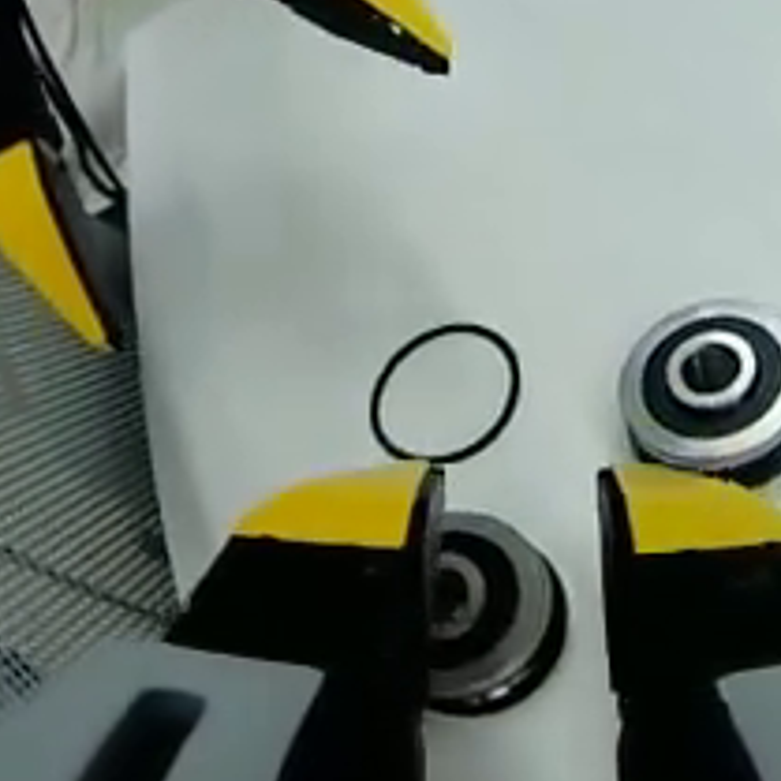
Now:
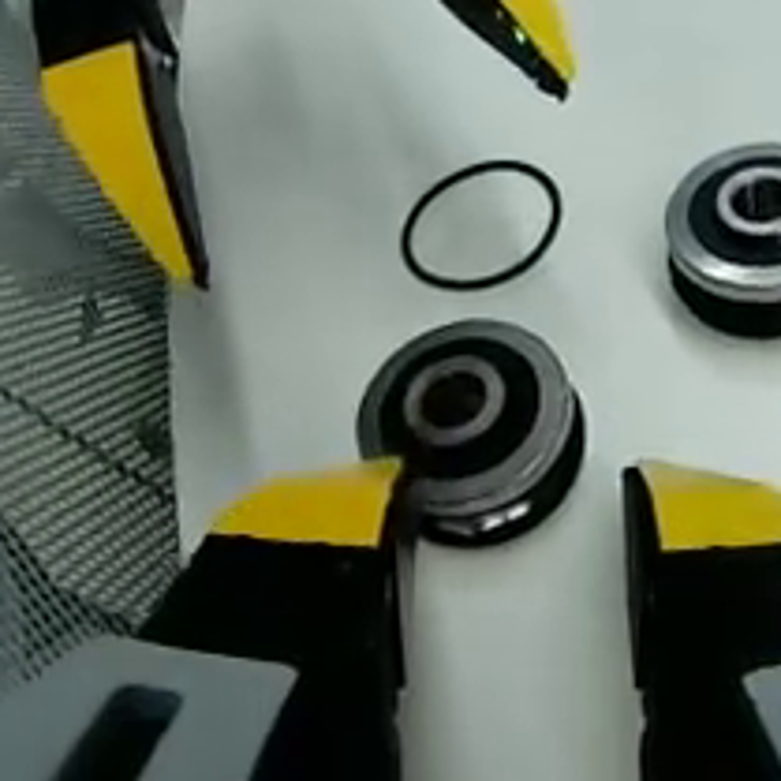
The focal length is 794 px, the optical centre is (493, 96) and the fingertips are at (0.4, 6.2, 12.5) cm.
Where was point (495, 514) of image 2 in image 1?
[489, 693]
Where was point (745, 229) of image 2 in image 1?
[697, 402]
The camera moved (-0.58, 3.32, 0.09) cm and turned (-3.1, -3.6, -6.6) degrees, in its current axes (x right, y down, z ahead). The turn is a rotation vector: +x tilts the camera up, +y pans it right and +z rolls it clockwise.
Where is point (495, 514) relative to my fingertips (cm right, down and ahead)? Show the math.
In image 1: (489, 693)
Lens distortion: too large to triangulate
Depth by eye ≈ 12.4 cm
Right of the camera ≈ 0.0 cm
Down from the camera ≈ 7.3 cm
Offset = (right, down, depth) - fingertips = (0.0, 7.3, 12.4) - (0.4, 6.2, 12.5) = (-0.4, 1.1, -0.1) cm
Would the fingertips close on that exact spot? maybe
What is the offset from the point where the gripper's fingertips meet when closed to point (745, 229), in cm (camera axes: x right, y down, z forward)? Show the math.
In image 1: (697, 402)
Lens distortion: too large to triangulate
Depth by eye ≈ 14.9 cm
Right of the camera ≈ 4.9 cm
Down from the camera ≈ 2.6 cm
Offset = (right, down, depth) - fingertips = (4.9, 2.6, 14.9) - (0.4, 6.2, 12.5) = (4.5, -3.6, 2.4) cm
Would the fingertips close on that exact spot? no
